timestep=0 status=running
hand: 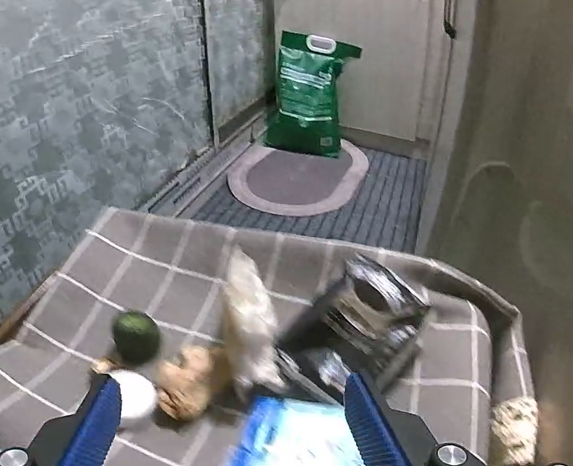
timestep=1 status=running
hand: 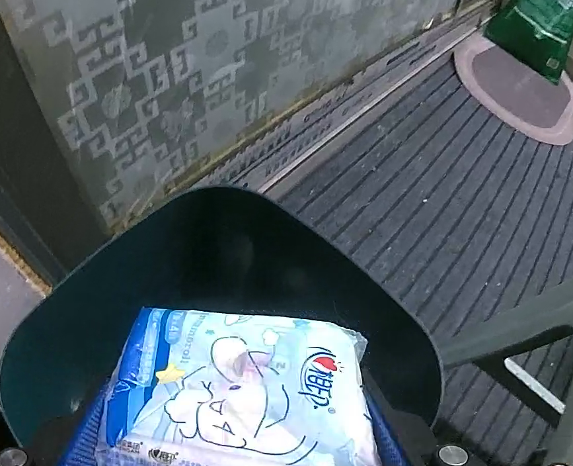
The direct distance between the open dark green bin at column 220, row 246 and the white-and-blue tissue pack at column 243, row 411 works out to 23.7 cm.
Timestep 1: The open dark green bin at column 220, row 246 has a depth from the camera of 32.2 cm.
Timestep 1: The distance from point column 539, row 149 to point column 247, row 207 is 81.7 cm.
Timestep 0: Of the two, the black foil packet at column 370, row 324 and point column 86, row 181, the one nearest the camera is the black foil packet at column 370, row 324.
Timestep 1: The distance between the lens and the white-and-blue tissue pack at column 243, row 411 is 9.0 cm.
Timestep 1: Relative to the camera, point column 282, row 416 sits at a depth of 9.0 cm.
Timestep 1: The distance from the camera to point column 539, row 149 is 79.1 cm.
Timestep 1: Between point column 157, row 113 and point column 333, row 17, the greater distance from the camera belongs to point column 333, row 17.
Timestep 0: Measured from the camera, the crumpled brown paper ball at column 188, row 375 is 18.3 cm away.
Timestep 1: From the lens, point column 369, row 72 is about 64.4 cm away.
